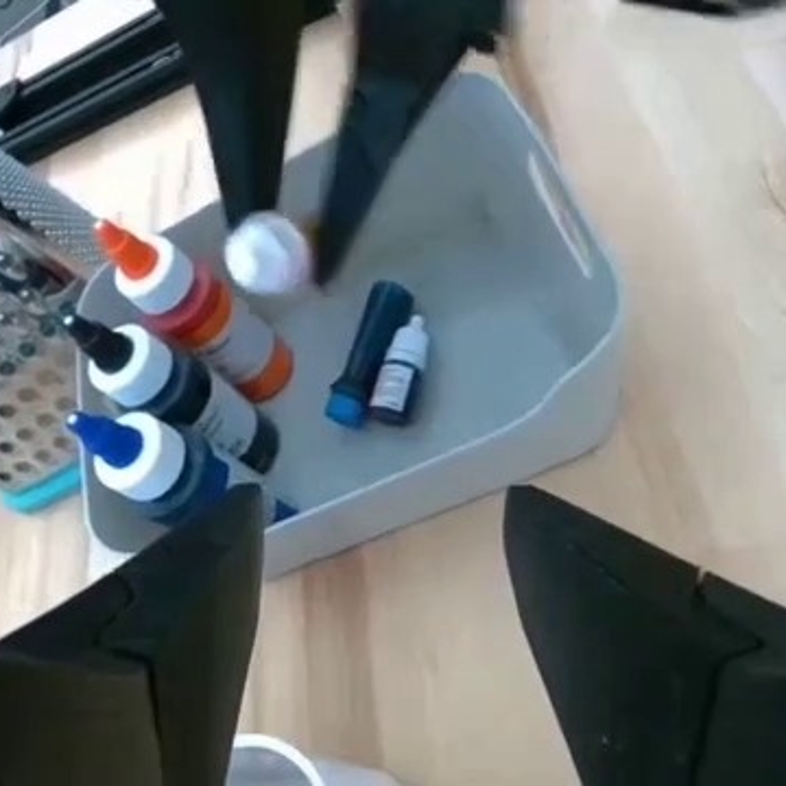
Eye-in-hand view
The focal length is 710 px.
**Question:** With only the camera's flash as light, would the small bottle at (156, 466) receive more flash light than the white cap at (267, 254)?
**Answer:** no

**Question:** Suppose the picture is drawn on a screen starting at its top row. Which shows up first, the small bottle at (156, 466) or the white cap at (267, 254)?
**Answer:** the white cap

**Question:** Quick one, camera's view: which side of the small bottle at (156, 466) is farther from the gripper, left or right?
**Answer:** left

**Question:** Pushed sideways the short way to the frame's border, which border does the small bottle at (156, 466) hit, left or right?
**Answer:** left

